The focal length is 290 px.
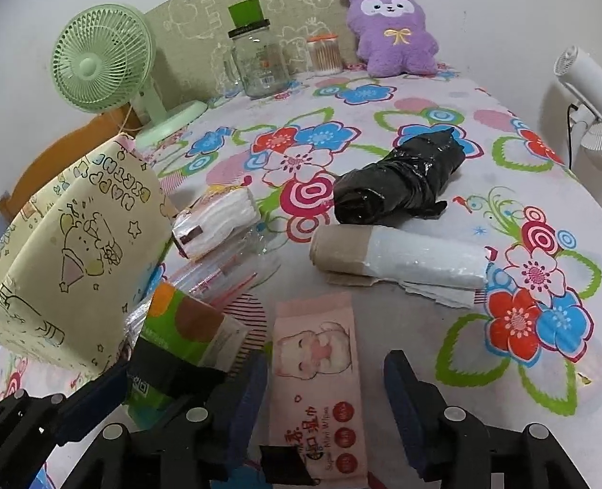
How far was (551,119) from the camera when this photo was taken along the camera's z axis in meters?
0.496

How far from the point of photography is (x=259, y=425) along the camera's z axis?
113mm

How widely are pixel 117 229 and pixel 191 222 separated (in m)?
0.065

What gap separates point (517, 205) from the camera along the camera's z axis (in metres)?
0.161

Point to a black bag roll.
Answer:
[398, 178]

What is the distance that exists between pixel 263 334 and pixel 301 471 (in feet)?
0.235

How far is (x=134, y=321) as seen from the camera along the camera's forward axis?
0.167 metres

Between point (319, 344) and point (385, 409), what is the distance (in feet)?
0.141

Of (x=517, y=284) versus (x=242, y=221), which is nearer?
(x=517, y=284)

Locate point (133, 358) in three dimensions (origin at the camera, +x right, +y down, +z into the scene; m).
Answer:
(-0.081, 0.051, 0.116)

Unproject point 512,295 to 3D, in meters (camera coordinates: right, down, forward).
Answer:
(0.108, 0.023, 0.121)

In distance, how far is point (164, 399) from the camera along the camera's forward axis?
4.00 inches

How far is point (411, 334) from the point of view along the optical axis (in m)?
0.125

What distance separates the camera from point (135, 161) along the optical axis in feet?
0.644

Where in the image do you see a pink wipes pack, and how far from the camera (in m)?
[321, 385], 0.117 m

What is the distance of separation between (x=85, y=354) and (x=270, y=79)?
0.467 metres

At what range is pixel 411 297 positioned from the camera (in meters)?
0.138

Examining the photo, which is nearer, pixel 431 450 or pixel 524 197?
pixel 431 450

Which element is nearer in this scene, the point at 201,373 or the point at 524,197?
the point at 201,373
